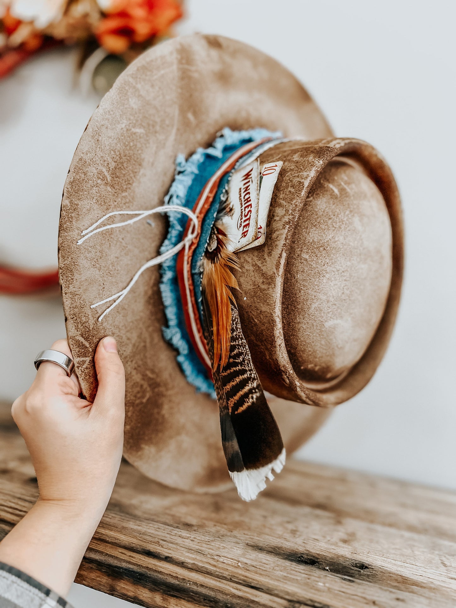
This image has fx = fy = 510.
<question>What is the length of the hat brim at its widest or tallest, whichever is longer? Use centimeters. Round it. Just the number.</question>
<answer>33</answer>
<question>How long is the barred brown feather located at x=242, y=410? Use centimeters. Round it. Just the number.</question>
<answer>15</answer>
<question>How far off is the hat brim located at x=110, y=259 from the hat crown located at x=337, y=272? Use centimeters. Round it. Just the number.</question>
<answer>15</answer>
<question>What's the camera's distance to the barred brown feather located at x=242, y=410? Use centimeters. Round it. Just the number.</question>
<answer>34</answer>
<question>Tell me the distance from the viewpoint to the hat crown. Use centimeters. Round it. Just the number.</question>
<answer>33</answer>
